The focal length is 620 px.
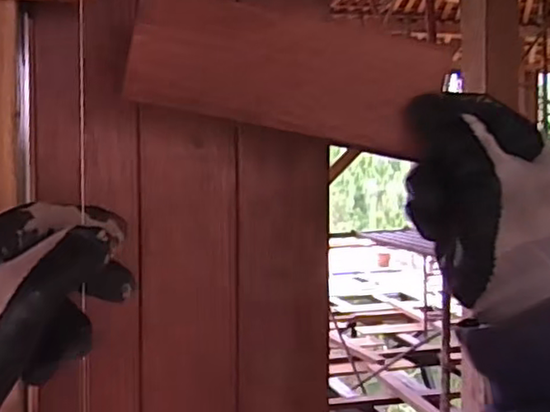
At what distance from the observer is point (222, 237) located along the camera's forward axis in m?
0.42

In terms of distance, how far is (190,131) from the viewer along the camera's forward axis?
406 millimetres

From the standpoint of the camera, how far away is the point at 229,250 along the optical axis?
0.42 metres

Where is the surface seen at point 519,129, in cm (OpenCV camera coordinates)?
(12.9, -4.2, 34.9)

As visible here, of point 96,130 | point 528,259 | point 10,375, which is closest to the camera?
point 10,375

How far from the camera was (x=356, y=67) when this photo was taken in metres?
0.35

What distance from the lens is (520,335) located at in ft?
1.07

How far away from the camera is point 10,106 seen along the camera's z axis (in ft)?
1.12

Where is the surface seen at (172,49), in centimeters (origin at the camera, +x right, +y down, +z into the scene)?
(-5.7, -8.7, 33.5)

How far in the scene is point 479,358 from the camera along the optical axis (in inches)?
13.44

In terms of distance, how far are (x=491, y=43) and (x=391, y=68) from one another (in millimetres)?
2384

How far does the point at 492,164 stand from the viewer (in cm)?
32.4

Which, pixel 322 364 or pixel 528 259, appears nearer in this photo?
pixel 528 259

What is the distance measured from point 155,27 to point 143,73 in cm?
2.6

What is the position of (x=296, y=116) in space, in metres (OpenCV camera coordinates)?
(0.011, -0.052, 0.354)

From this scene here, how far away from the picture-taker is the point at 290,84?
1.145 feet

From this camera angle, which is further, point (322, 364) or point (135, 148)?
point (322, 364)

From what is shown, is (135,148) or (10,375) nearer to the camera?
(10,375)

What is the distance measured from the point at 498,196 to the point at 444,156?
3.8 cm

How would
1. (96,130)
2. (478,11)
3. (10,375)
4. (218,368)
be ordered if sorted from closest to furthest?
1. (10,375)
2. (96,130)
3. (218,368)
4. (478,11)

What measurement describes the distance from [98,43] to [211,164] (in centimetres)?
10.7

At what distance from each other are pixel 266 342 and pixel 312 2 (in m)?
0.23

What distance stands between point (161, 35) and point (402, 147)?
5.86 inches
